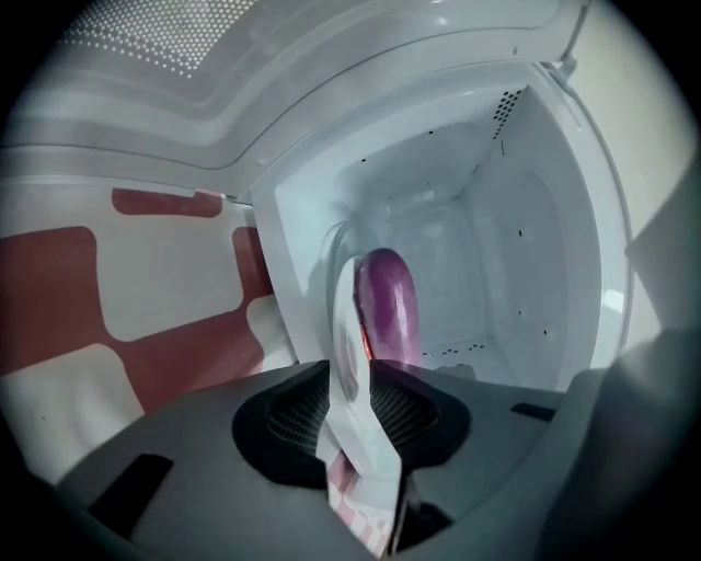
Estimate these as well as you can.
Relative to the camera, is pixel (233,151) nearer than pixel (505,279)? Return a boolean.
True
Where in the image do you see the microwave, and how far from the camera (in millimeters)?
(482,219), 211 mm
